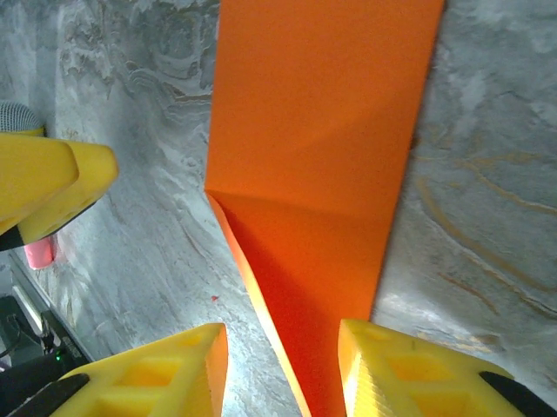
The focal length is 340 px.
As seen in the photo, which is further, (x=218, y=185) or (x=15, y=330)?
(x=15, y=330)

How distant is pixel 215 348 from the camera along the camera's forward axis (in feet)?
0.261

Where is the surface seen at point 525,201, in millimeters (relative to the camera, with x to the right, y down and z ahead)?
(62, -2, 85)

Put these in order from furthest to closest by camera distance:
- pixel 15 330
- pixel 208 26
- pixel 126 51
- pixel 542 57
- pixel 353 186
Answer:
pixel 15 330
pixel 126 51
pixel 208 26
pixel 353 186
pixel 542 57

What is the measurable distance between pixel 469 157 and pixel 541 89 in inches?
0.85

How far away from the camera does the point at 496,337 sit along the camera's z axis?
0.094 meters

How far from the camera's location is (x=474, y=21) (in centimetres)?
8.7

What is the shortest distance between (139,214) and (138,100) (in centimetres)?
7.4

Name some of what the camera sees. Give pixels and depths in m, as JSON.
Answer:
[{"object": "paper", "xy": [322, 130], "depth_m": 0.122}]

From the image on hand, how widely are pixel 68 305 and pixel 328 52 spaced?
0.396 metres

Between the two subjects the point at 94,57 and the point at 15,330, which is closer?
the point at 94,57

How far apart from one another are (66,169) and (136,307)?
0.161 m

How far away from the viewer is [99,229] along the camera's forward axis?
28.1 cm

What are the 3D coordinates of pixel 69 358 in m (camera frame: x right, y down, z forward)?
(-0.230, 0.164, 0.367)

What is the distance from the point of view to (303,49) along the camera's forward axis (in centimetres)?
12.3

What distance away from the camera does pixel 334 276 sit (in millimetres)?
124

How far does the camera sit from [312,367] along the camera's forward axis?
0.133 m

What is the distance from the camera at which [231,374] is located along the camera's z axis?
183 mm
